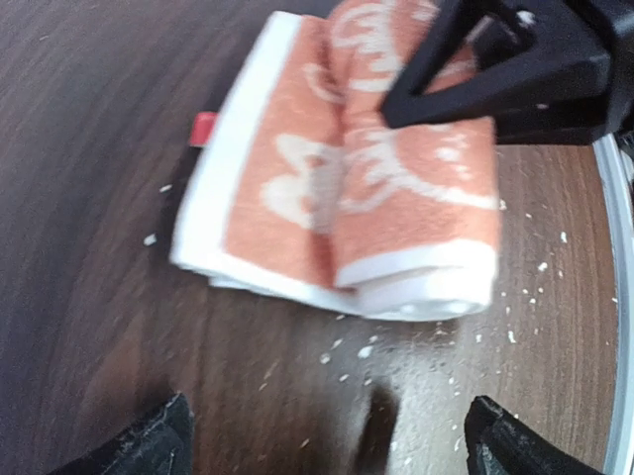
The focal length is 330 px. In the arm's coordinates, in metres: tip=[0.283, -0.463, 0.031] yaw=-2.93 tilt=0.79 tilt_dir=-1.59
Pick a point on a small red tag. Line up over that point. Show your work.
Small red tag: pixel (205, 119)
Where the gripper would land: (317, 411)
Offset right in the image ≈ -0.052 m
Offset up in the image ≈ 0.107 m
Image right, in the arm's axes = (cos(yaw), sin(yaw)) = (cos(-2.93), sin(-2.93)) = (-0.978, -0.210)
Image up, in the arm's axes = (-sin(yaw), cos(yaw)) = (0.210, -0.978)
Move = offset right * image right + offset up * image up = -0.052 * (-0.978, -0.210) + 0.107 * (0.210, -0.978) = (0.073, -0.094) m
Goal = tip + move = (0.283, -0.463) + (0.073, -0.094) = (0.356, -0.557) m
Distance to move = sqrt(0.073^2 + (-0.094)^2) = 0.119 m
Already lined up (within 0.02 m)? 0.119 >= 0.02, so no
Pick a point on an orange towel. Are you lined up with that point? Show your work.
Orange towel: pixel (320, 207)
Where the gripper would land: (317, 411)
Offset right in the image ≈ -0.005 m
Offset up in the image ≈ 0.069 m
Image right, in the arm's axes = (cos(yaw), sin(yaw)) = (cos(-2.93), sin(-2.93)) = (-0.978, -0.210)
Image up, in the arm's axes = (-sin(yaw), cos(yaw)) = (0.210, -0.978)
Move = offset right * image right + offset up * image up = -0.005 * (-0.978, -0.210) + 0.069 * (0.210, -0.978) = (0.019, -0.066) m
Goal = tip + move = (0.283, -0.463) + (0.019, -0.066) = (0.302, -0.529) m
Distance to move = sqrt(0.019^2 + (-0.066)^2) = 0.069 m
Lined up (within 0.02 m)? 0.069 >= 0.02, so no
